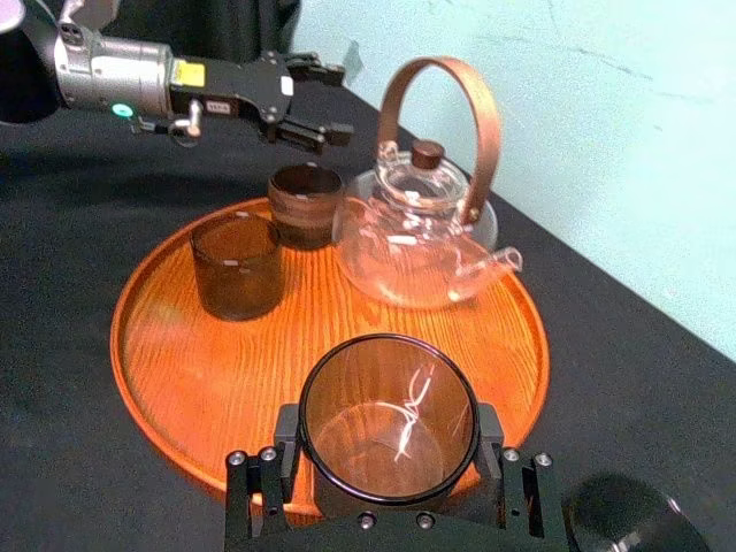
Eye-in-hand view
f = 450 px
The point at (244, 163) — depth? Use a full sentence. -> Seen from the camera, the point at (244, 163) lies at a depth of 56.4 centimetres.
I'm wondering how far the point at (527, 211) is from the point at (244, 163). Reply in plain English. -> Straight-line distance, the point at (244, 163) to the point at (527, 211): 35.5 centimetres.
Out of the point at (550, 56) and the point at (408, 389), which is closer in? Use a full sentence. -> Between the point at (550, 56) and the point at (408, 389), the one more in the foreground is the point at (408, 389).
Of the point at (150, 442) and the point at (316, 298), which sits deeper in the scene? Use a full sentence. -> Of the point at (150, 442) and the point at (316, 298), the one sitting further away is the point at (316, 298).
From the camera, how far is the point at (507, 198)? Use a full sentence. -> The point at (507, 198) appears at a camera distance of 57.4 centimetres.
